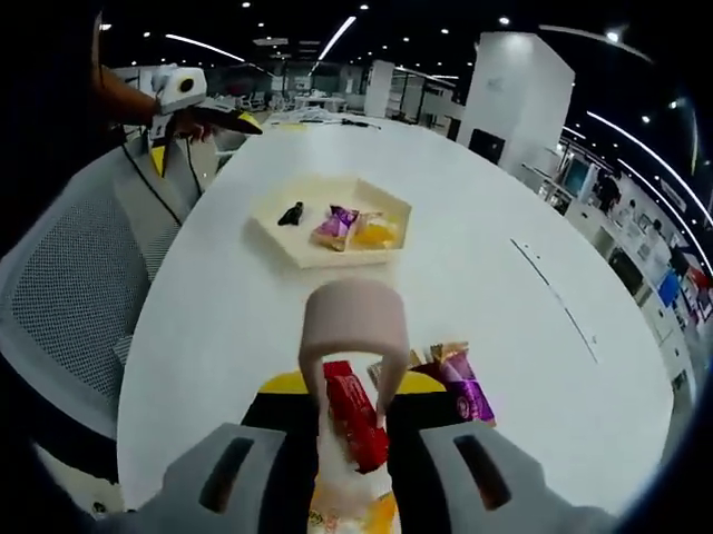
Is pixel (391,199) less than 0.17 m from the camera? No.
As seen in the photo, which lies farther from the camera: the red snack packet or pixel (412,266)? Pixel (412,266).
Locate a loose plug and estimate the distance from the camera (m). Not in view.
